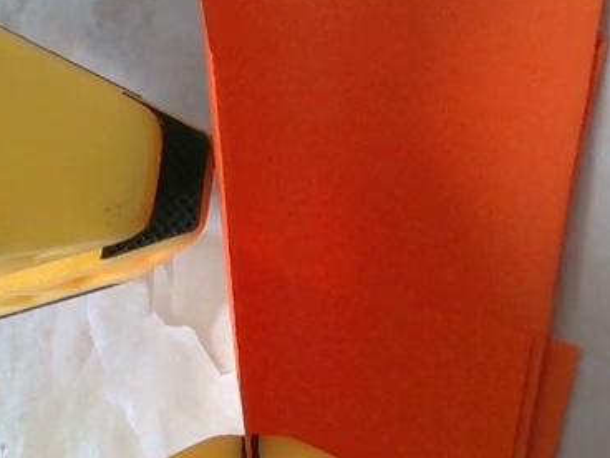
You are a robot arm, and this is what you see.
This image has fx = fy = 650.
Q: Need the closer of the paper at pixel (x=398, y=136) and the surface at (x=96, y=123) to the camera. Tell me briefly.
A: The surface at (x=96, y=123).
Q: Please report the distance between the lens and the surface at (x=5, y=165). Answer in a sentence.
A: It's roughly 66 mm from the lens.
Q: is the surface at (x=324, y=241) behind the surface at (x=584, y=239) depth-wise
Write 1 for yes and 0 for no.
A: 1
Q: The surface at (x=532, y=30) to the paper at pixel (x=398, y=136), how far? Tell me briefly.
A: Straight line: 25 mm.
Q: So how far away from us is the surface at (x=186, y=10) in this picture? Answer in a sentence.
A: I'd say 176 mm.
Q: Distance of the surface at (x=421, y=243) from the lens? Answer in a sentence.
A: Its depth is about 103 mm.
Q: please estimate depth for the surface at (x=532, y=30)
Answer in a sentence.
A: I'd estimate 97 mm.
